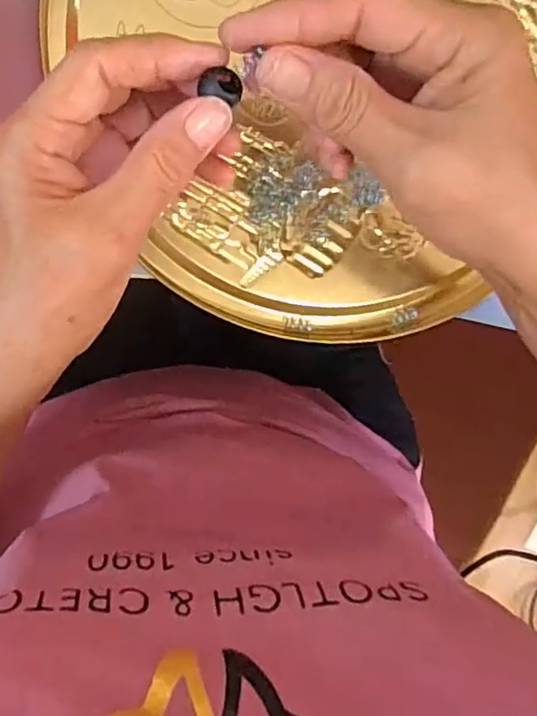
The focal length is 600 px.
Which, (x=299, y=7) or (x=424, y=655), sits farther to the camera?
(x=424, y=655)

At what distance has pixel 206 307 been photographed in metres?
0.322

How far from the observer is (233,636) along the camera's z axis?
8.80 inches

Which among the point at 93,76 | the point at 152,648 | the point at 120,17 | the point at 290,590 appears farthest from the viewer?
the point at 120,17

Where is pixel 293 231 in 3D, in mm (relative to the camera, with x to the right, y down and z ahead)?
(12, -68, 317)

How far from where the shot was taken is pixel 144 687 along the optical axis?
0.199 meters

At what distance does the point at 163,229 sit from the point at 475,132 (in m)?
0.160

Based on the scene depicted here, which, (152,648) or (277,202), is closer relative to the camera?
(152,648)

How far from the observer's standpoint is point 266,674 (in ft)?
0.698

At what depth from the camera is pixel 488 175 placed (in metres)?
0.197

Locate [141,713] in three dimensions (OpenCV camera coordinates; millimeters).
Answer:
(-39, 102, 191)

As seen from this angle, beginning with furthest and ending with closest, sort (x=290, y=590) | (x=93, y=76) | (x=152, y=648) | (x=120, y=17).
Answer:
(x=120, y=17)
(x=290, y=590)
(x=152, y=648)
(x=93, y=76)

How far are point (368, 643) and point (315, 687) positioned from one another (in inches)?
0.99

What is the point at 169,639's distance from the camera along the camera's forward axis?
0.218 m

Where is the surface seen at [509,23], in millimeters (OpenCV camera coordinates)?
(75, -105, 186)

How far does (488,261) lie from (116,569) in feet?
0.593

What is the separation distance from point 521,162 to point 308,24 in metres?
0.082

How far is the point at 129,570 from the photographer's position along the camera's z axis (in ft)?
0.801

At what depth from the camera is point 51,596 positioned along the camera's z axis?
0.735 feet

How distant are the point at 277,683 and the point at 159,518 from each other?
9.4cm

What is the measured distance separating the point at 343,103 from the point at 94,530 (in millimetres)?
204

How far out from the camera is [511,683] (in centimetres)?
22.5

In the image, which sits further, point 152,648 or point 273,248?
point 273,248
